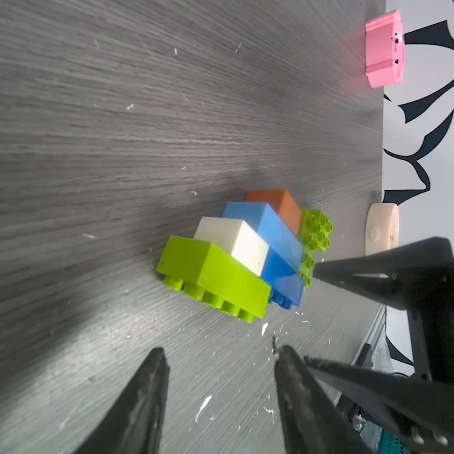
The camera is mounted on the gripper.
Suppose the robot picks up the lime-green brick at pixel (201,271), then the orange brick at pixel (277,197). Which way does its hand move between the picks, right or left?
Right

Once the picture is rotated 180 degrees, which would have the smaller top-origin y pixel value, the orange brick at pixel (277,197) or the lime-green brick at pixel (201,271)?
The lime-green brick

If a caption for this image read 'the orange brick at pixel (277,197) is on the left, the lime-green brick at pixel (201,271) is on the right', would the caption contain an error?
Yes

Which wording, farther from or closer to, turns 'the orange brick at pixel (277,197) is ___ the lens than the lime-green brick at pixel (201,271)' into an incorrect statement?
Closer to

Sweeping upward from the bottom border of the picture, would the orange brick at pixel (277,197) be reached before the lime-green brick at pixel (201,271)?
No

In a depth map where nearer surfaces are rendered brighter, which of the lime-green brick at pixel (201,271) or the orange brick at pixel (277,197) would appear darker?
The orange brick

